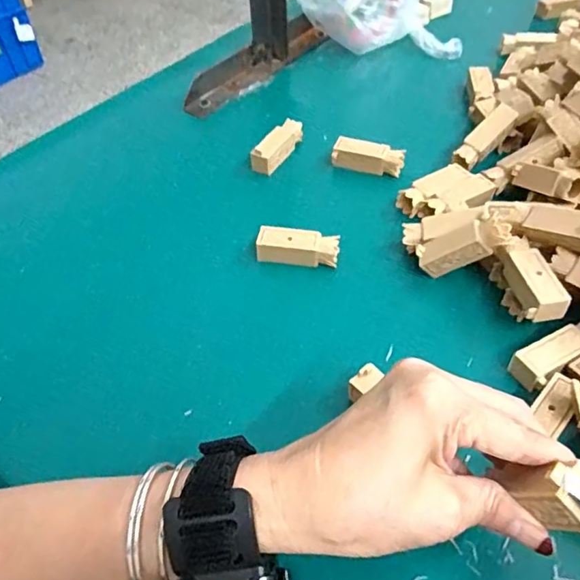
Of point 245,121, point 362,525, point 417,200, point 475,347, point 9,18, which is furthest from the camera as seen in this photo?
point 9,18

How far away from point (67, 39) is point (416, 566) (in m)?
2.464

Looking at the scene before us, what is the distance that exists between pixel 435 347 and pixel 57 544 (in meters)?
0.250

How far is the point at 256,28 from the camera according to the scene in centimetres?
58.4

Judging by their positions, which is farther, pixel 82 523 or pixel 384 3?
pixel 384 3

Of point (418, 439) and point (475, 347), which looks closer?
point (418, 439)

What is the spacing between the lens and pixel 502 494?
0.230 meters

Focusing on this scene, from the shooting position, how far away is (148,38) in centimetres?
226.1

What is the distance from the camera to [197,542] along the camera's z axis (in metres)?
0.208

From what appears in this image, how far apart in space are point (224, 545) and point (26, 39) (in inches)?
91.48

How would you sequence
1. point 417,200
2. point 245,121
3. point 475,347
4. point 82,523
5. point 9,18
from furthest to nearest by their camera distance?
point 9,18 > point 245,121 > point 417,200 > point 475,347 > point 82,523

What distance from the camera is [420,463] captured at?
8.27 inches

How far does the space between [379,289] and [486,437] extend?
0.190 meters

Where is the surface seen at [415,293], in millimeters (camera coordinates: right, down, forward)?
(91, 3, 396)

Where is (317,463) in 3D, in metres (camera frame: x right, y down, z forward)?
(0.011, 0.069, 0.214)

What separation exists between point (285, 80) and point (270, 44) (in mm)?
41

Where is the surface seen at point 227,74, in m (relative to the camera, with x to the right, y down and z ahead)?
(-0.067, -0.231, 0.580)

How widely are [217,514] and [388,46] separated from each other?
58.7 centimetres

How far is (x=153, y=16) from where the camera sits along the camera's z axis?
7.769 feet

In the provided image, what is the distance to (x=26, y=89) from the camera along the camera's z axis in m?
1.979

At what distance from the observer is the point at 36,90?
1976 millimetres

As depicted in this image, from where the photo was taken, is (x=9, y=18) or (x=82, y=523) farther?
(x=9, y=18)

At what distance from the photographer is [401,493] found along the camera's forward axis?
0.206 metres
